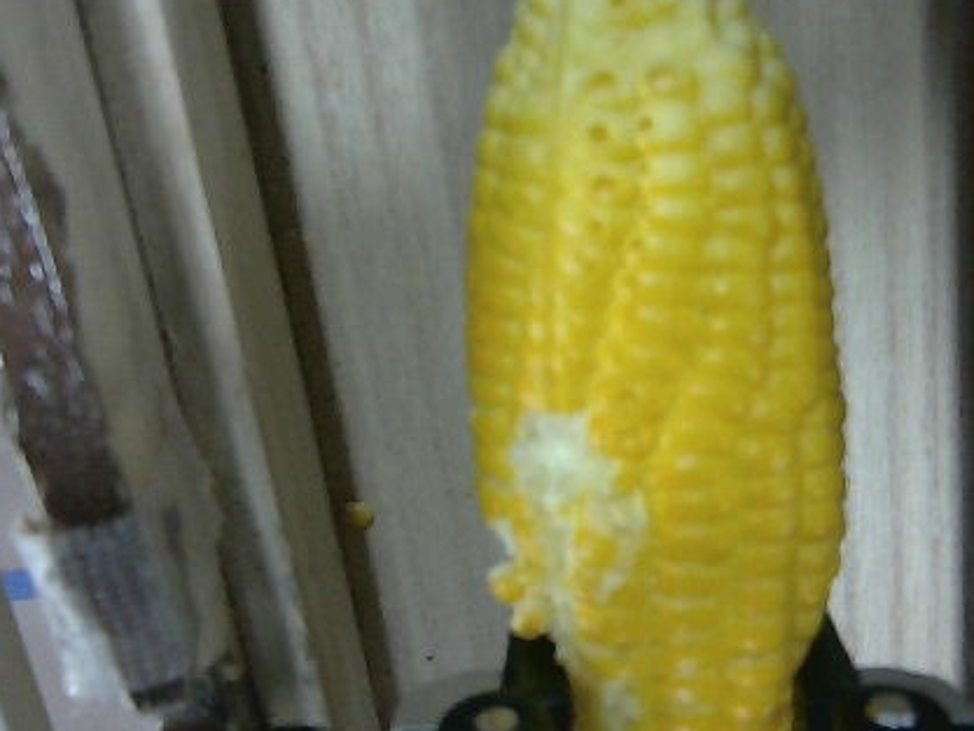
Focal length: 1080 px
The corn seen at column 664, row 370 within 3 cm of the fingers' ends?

No.

